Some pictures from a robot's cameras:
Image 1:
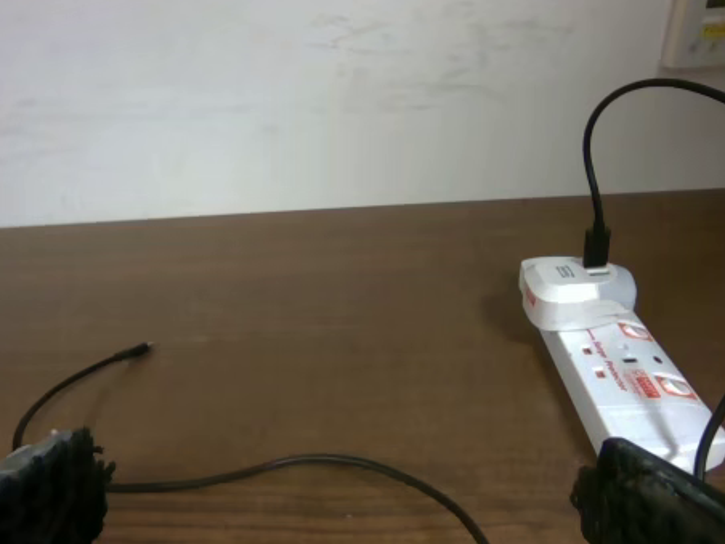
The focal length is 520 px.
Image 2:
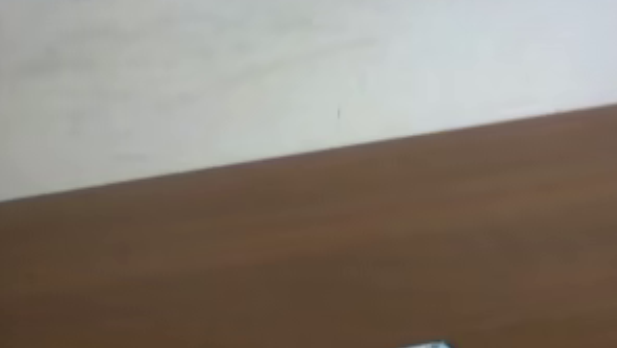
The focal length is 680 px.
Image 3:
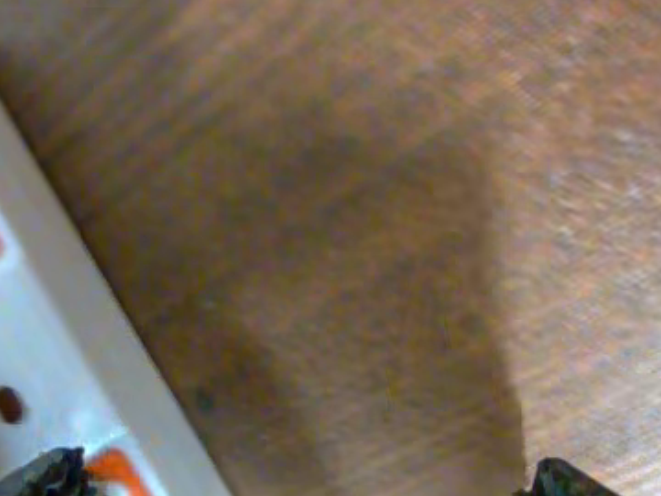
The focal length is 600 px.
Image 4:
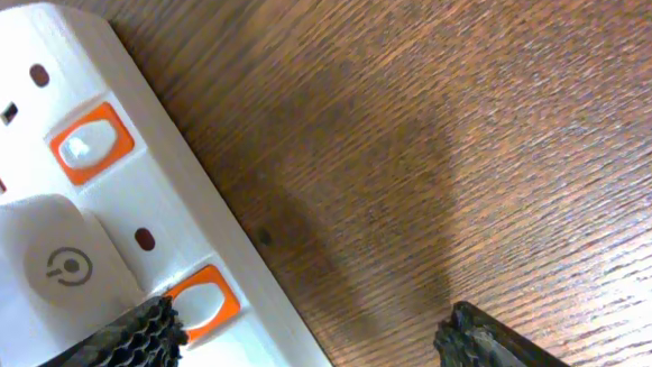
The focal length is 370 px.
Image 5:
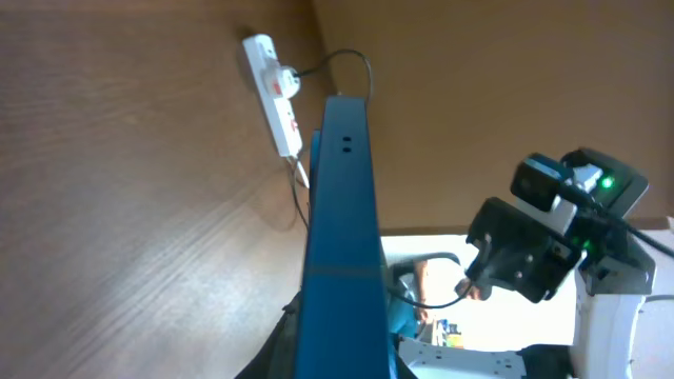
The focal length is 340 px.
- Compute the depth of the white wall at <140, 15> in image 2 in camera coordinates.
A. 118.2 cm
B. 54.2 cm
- B
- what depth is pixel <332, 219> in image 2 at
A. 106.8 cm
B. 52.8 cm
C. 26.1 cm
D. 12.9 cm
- B
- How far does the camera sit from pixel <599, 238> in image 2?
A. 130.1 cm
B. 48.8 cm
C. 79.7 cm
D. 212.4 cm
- B
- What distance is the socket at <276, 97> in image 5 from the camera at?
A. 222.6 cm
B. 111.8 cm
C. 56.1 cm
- C
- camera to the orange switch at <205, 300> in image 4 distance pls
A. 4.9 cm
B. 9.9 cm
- B
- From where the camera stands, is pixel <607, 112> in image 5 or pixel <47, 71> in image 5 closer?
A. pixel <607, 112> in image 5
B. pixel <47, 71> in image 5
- B
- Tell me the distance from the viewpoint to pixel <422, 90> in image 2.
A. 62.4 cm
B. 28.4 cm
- A
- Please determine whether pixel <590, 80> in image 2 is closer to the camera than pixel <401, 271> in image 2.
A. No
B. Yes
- A
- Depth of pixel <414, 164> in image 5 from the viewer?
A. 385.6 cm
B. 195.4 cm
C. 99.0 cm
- C
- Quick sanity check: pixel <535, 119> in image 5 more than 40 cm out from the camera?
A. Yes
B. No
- A
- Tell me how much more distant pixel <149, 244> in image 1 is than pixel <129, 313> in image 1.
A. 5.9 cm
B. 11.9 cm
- B
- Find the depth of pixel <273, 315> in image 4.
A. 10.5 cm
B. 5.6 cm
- A
